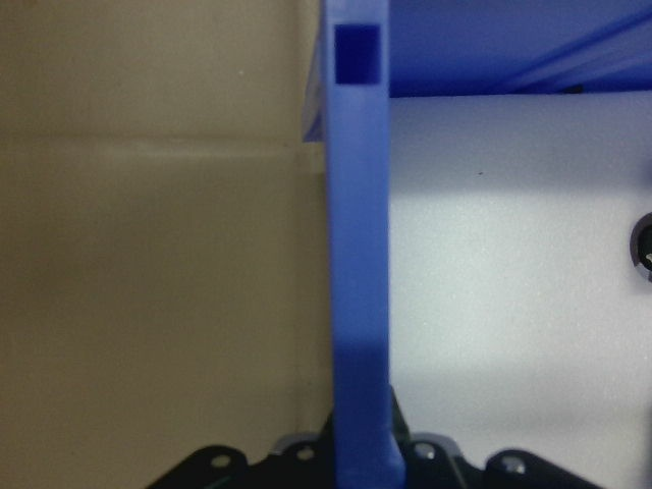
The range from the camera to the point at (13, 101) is 25.7 centimeters.
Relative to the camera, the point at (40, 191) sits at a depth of 26.4 centimeters.
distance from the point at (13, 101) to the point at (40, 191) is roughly 5.0 centimeters
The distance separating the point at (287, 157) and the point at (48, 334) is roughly 17.3 centimeters.
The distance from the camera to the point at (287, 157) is 27.2 centimeters.
